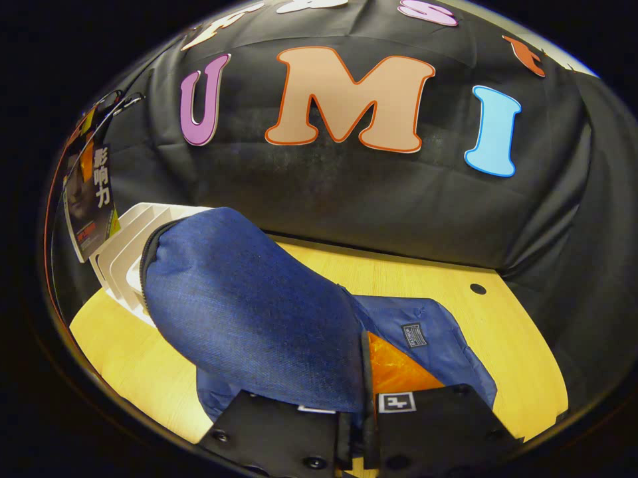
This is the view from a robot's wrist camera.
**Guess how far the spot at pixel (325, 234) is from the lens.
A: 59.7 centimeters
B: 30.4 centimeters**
A

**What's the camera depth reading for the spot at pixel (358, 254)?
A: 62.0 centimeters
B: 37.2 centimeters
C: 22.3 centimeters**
A

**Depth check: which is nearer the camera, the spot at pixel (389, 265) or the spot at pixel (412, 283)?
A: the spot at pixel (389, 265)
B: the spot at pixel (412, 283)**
B

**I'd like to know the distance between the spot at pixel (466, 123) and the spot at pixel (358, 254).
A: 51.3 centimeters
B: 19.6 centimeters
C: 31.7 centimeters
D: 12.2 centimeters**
A

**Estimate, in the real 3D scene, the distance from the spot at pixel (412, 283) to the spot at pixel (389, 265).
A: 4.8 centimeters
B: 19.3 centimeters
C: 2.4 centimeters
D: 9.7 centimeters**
D

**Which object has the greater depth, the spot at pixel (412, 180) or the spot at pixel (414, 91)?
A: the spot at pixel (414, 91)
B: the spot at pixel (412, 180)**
B

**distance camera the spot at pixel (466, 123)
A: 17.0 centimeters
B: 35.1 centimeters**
B

